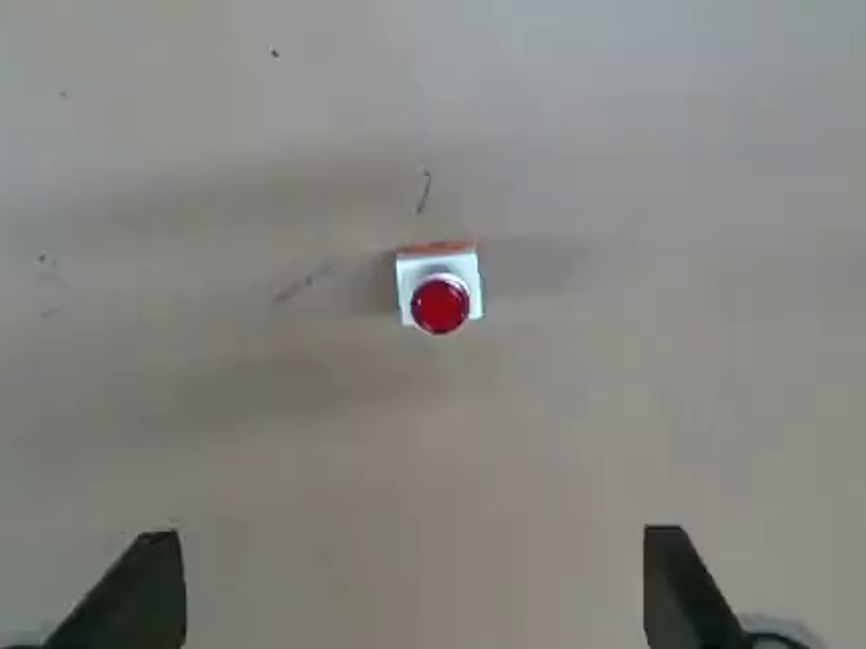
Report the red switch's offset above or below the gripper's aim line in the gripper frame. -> Roughly 0.7 inches up.
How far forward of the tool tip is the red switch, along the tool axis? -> Close to 6.9 inches.
